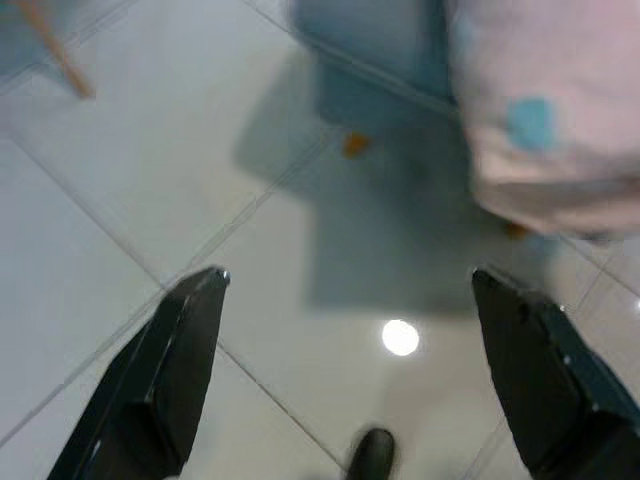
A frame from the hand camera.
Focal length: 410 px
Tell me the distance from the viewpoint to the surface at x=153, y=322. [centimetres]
7.9 centimetres
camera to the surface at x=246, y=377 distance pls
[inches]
28.0 inches
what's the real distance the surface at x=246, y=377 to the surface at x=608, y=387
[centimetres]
70.4 centimetres
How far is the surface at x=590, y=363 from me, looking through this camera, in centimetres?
7.1 centimetres
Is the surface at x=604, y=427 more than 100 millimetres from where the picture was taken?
no
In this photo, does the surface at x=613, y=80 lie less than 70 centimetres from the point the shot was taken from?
yes
